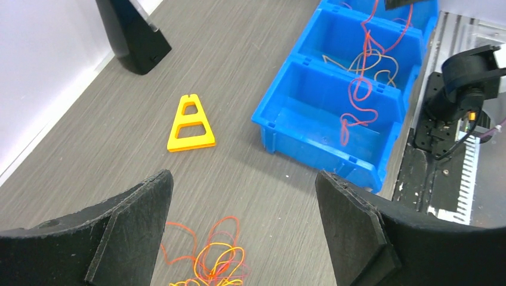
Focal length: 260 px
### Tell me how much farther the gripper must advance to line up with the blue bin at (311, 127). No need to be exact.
Roughly 29 cm.

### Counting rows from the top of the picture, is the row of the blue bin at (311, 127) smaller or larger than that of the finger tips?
Smaller.

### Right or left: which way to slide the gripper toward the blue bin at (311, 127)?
Right.

